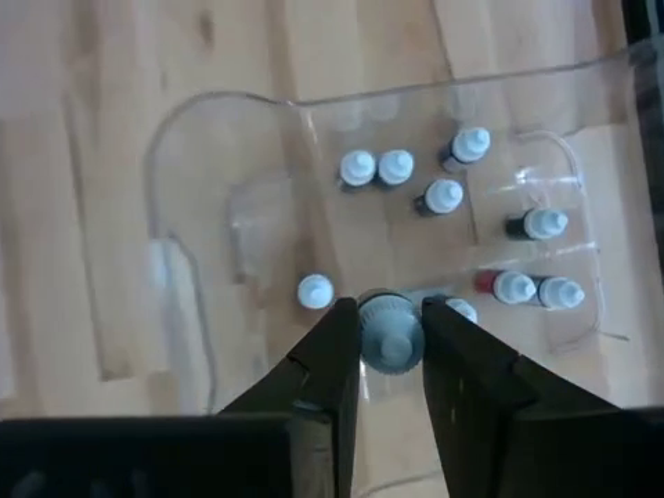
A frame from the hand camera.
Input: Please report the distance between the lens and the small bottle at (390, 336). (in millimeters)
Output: 94
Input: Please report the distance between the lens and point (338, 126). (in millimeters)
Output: 276
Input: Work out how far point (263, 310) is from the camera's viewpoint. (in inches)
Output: 10.6
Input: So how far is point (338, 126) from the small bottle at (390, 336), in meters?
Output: 0.205
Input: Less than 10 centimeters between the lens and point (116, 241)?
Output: No
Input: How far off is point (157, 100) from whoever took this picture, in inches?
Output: 10.5
